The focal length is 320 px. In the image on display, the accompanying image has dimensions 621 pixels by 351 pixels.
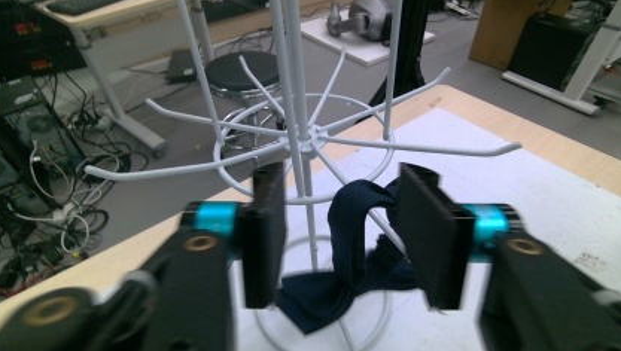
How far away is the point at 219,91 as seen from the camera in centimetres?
111.2

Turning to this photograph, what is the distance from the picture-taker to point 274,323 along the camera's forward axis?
1.010 ft

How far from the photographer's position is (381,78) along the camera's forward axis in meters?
1.967

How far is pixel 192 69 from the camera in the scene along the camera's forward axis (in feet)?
6.678

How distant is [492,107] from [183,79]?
1.871 metres

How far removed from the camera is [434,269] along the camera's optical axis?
3.22 inches

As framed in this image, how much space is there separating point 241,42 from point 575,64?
6.762ft

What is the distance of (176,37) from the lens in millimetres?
1677

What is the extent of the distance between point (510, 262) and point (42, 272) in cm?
144.6

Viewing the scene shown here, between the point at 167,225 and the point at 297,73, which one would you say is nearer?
the point at 297,73

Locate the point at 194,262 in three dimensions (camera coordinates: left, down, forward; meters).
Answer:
(0.022, 0.016, 0.061)

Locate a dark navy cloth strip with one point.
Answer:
(352, 241)

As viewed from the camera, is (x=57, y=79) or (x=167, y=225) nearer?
(x=167, y=225)

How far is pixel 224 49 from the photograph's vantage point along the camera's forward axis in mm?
2333

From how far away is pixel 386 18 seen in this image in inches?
81.84

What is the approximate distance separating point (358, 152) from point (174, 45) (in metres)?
1.578

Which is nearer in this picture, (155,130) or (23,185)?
(23,185)

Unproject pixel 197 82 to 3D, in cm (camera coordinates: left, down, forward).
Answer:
(70.5, -58.1, 201.1)
